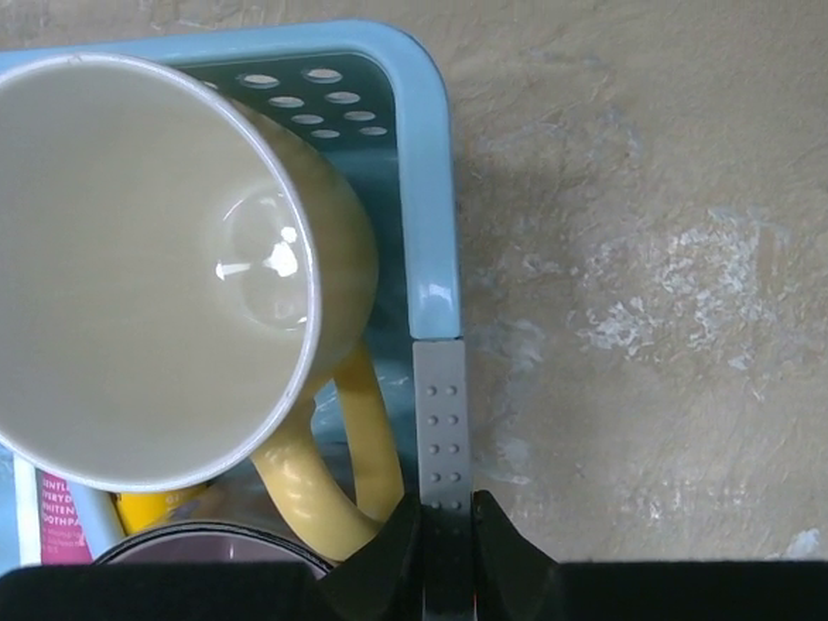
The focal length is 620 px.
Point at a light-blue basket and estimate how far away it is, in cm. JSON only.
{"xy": [341, 76], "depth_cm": 13.0}
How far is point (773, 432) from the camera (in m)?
0.206
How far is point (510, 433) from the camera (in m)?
0.216
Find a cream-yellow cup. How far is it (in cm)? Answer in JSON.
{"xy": [142, 250], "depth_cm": 14.9}
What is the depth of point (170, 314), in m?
0.152
